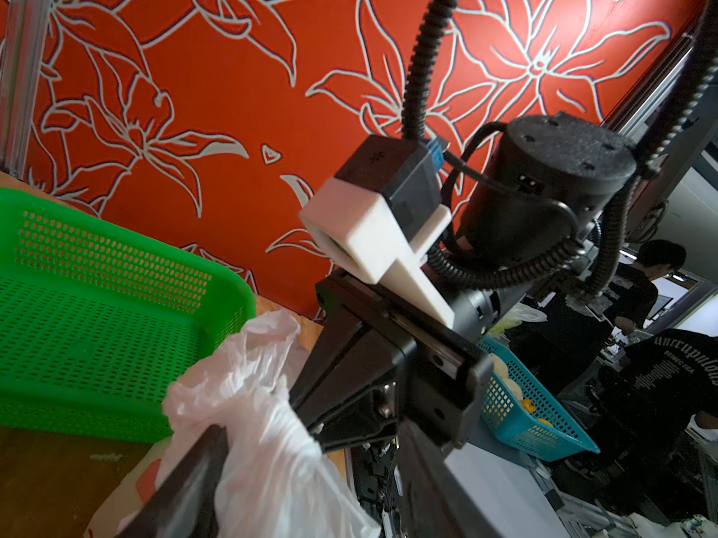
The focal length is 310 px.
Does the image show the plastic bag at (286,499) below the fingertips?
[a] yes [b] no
a
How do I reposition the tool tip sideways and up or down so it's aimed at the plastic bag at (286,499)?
0.8 cm left / 0.2 cm down
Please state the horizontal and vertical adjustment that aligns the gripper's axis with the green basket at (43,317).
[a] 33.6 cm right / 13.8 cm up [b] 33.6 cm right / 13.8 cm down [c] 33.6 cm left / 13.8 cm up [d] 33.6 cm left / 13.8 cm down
d
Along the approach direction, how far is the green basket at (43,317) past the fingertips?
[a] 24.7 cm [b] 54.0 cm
a
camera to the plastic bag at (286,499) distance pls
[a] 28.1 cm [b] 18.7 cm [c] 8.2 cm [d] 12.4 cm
c
